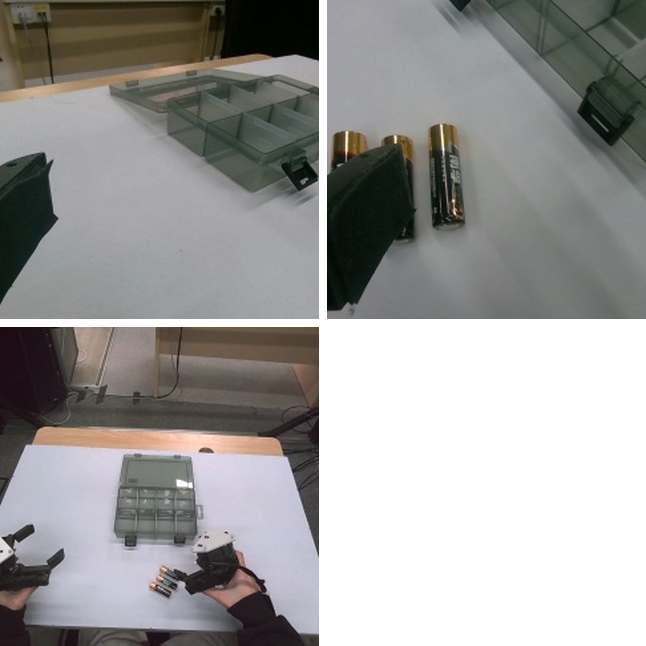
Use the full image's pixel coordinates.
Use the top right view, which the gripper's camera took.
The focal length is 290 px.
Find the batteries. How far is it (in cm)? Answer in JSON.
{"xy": [445, 174], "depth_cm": 12.9}
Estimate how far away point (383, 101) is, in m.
0.156
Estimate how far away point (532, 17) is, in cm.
15.5
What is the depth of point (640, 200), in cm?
14.4
